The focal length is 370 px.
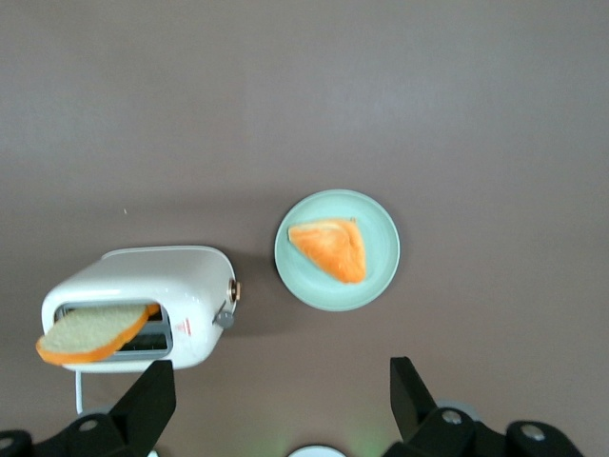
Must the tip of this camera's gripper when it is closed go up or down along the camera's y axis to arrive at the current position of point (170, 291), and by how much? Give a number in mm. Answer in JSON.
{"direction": "down", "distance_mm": 26}

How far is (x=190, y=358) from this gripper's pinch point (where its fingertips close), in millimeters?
374

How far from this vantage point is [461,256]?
24.10 inches

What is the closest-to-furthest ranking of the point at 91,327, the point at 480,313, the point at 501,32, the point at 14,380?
the point at 91,327 → the point at 501,32 → the point at 480,313 → the point at 14,380

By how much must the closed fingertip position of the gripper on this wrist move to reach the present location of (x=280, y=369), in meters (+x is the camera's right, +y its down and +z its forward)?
(-0.042, 0.202, 0.509)

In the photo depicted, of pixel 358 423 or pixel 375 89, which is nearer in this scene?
pixel 375 89

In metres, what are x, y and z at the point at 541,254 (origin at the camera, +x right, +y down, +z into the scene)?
(0.391, 0.043, 0.610)

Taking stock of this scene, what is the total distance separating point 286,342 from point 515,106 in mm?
536

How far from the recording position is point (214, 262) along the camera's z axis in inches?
22.12

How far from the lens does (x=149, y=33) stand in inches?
21.41

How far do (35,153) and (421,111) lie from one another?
2.019 feet

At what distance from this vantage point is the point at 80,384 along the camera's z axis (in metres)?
0.570

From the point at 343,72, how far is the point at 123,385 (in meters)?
0.671

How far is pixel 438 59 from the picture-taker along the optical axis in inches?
21.49

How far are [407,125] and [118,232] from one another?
502mm

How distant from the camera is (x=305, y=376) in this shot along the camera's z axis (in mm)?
666

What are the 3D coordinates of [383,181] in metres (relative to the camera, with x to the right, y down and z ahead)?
(0.120, -0.077, 0.586)

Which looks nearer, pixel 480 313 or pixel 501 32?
pixel 501 32

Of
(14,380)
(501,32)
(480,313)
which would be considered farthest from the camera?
(14,380)

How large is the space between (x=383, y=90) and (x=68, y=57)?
18.98 inches

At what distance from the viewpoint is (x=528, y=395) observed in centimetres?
66.9

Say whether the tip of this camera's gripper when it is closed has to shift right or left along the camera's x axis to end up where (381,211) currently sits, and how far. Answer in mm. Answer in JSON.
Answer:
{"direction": "right", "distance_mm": 124}

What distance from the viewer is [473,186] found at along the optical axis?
0.586 metres

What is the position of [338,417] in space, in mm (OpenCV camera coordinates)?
(56, 353, 684)

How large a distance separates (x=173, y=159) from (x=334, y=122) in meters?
0.261

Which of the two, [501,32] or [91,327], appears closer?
[91,327]

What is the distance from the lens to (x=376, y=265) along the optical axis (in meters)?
0.606
